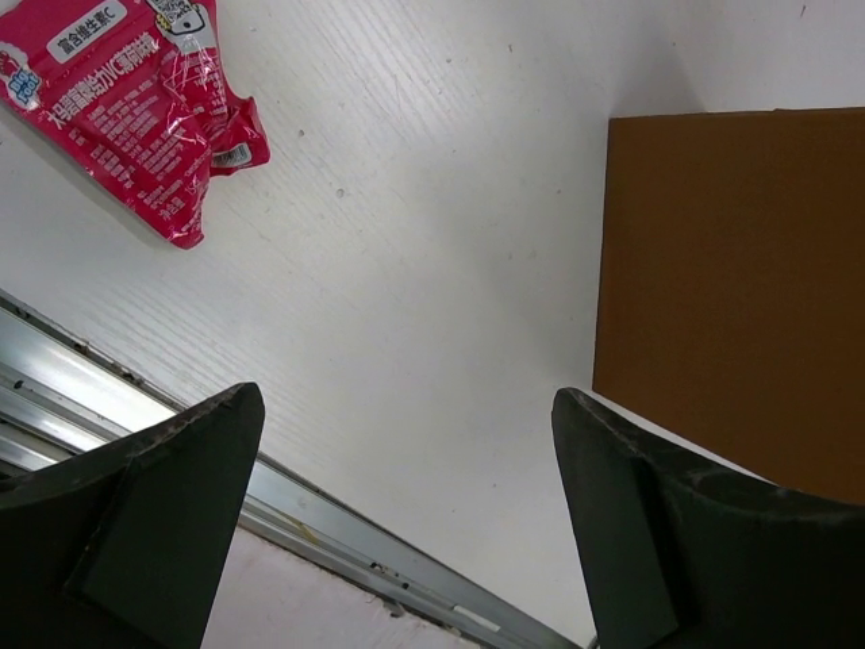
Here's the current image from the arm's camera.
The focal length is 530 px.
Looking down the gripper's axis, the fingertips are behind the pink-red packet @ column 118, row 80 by 11.7 cm.
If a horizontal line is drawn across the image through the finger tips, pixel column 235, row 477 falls below it.
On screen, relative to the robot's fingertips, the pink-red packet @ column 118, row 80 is higher.
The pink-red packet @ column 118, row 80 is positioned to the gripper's left.
